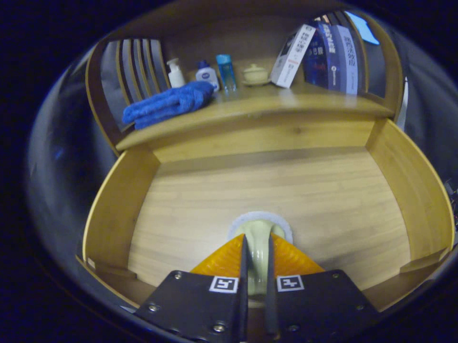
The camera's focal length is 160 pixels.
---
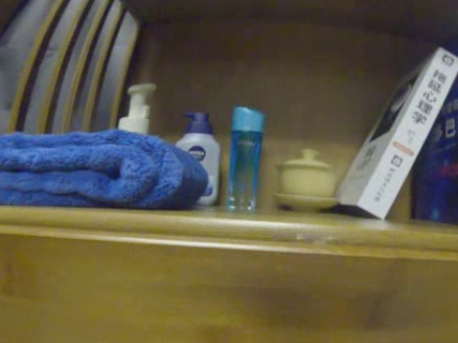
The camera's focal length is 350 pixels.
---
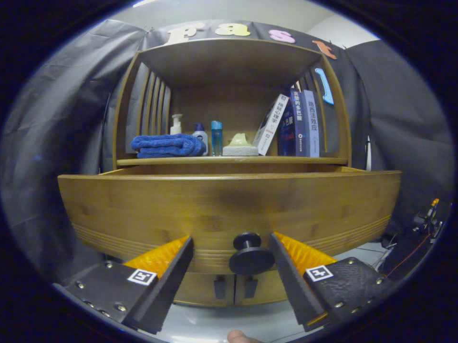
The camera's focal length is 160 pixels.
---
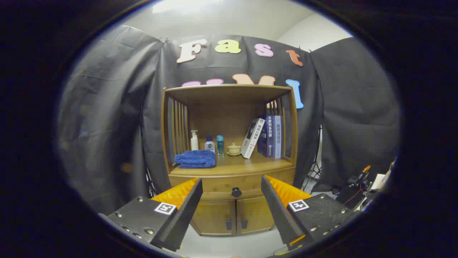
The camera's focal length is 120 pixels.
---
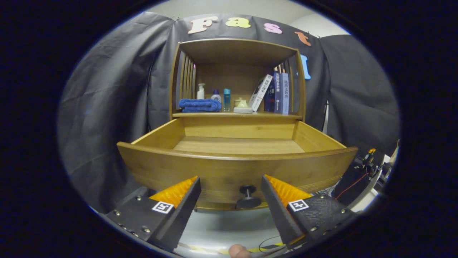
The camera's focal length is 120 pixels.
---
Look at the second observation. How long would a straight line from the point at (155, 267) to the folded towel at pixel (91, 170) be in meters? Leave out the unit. 0.118
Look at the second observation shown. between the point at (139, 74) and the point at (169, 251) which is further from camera point at (139, 74)
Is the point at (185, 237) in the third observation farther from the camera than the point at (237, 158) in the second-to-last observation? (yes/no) No
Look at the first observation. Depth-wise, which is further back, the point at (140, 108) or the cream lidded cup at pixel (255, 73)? cream lidded cup at pixel (255, 73)
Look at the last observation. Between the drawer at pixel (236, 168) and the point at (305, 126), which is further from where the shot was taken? point at (305, 126)
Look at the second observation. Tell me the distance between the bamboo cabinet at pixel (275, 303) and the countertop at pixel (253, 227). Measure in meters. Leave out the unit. 0.039
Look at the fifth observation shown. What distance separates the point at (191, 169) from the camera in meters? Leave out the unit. 0.144
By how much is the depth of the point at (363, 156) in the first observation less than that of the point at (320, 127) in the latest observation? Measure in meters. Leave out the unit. 0.746
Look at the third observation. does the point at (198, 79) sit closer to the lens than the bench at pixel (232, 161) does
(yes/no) No
